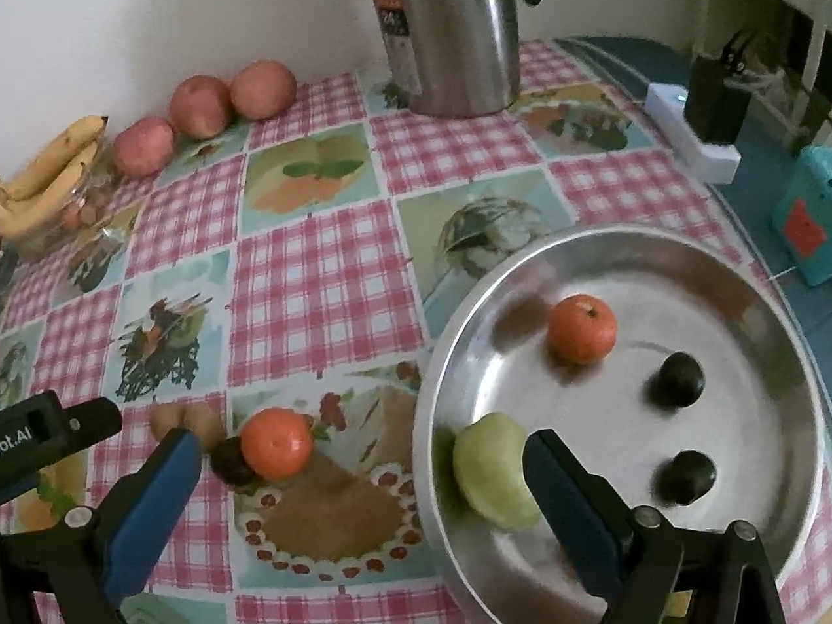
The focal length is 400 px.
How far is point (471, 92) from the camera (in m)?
0.295
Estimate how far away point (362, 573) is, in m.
0.166
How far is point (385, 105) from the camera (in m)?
0.353
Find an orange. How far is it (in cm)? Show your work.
Position in the image: (275, 438)
Endpoints: (266, 408), (286, 478)
Size in the image = sqrt((286 - 266)**2 + (478 - 408)**2) = 73 px
Physical size ~ 3.5 cm
Depth = focal length * physical size / size in the image = 400 * 3.5 / 73 = 19.2 cm
